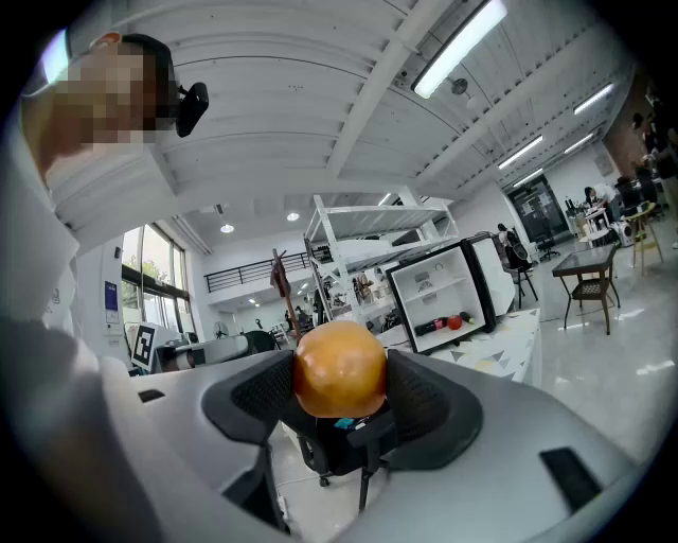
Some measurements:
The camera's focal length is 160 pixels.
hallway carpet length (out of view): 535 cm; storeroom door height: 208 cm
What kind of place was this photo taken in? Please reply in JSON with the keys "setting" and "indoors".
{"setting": "large open workspace with a white ceiling", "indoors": true}

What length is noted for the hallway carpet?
535 cm

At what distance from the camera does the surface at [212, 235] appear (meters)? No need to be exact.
5.1 m

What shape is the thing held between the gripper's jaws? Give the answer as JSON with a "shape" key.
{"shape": "round"}

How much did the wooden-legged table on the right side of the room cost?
The photo can't tell me what that table cost.

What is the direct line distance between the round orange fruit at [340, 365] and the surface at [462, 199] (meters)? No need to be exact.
5.9 m

